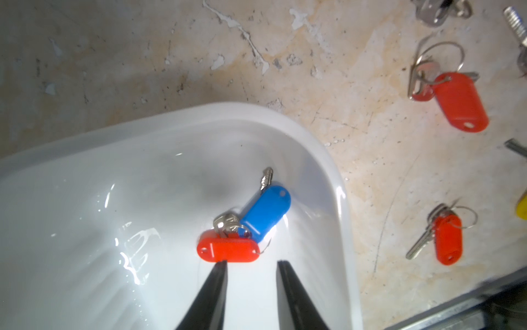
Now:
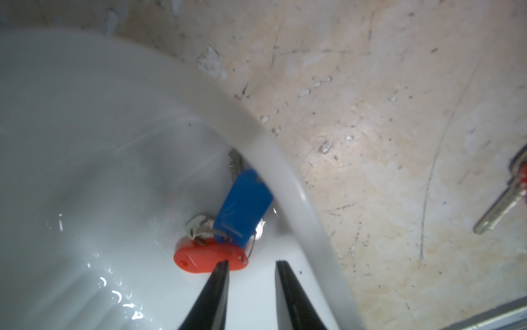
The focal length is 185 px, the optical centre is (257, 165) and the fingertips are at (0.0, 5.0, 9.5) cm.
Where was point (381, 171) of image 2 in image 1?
[360, 205]
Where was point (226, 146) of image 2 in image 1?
[264, 165]
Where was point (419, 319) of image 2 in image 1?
[366, 321]
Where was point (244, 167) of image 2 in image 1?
[272, 182]
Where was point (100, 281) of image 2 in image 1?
[121, 259]
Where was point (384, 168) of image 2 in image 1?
[363, 204]
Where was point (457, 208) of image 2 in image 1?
[399, 239]
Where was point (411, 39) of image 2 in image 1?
[389, 132]
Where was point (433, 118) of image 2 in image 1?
[393, 179]
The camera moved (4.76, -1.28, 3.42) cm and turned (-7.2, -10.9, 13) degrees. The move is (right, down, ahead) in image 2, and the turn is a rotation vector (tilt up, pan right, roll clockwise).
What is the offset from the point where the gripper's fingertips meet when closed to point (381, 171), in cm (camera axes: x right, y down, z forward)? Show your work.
In image 1: (360, 205)
Lens distortion: small
Corrected for the turn = (360, 205) rotated by (7.2, 10.9, -13) degrees = (415, 154)
Disparity in x = 415 − 381 = 34 px
Pixels from centre = 415 − 257 = 158 px
Depth = (focal length × move right − pixels from centre × move ahead) ÷ disparity = (185 × 4.76 − 158 × 3.42) ÷ 34 = (880.6 − 540.36) ÷ 34 = 340.24 ÷ 34 = 10.0 cm
Right of the camera = (x − centre x) × depth ÷ focal length = (381 − 257) × 10.0 ÷ 185 = 6.7 cm
Down from the camera = (y − centre y) × depth ÷ focal length = (171 − 165) × 10.0 ÷ 185 = 0.3 cm
From the fingertips = (right, down, depth) − fingertips = (6.7, 0.3, 10.0) − (0.0, 5.0, 9.5) = (6.7, -4.7, 0.5) cm
Between the fingers? no
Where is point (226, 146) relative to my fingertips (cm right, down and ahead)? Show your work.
In image 1: (264, 165)
Lens distortion: small
Corrected for the turn = (264, 165) rotated by (7.2, 10.9, -13) degrees = (297, 136)
Disparity in x = 297 − 226 = 71 px
Pixels from centre = 297 − 257 = 40 px
Depth = (focal length × move right − pixels from centre × move ahead) ÷ disparity = (185 × 4.76 − 40 × 3.42) ÷ 71 = (880.6 − 136.8) ÷ 71 = 743.8 ÷ 71 = 10.5 cm
Right of the camera = (x − centre x) × depth ÷ focal length = (226 − 257) × 10.5 ÷ 185 = -1.8 cm
Down from the camera = (y − centre y) × depth ÷ focal length = (146 − 165) × 10.5 ÷ 185 = -1.1 cm
From the fingertips = (right, down, depth) − fingertips = (-1.8, -1.1, 10.5) − (0.0, 5.0, 9.5) = (-1.8, -6.1, 1.0) cm
Between the fingers? no
